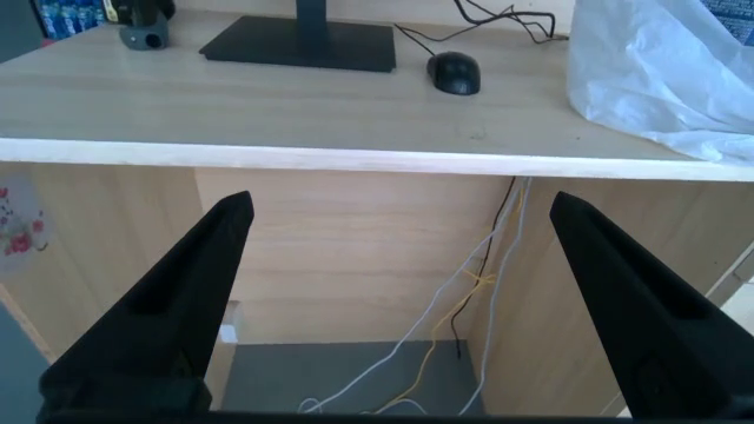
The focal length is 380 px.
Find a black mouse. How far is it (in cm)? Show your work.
Pixel: (451, 66)
Edges: (429, 73), (480, 73)
Size in the image = 480 - 429 = 51 px
True size ~ 5.5 cm
Depth = focal length * true size / size in the image = 380 * 5.5 / 51 = 41.0 cm
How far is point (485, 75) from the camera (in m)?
0.46
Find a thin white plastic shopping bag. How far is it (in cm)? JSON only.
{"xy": [661, 65], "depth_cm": 31.7}
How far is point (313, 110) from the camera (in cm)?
34.0
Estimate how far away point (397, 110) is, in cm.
35.3
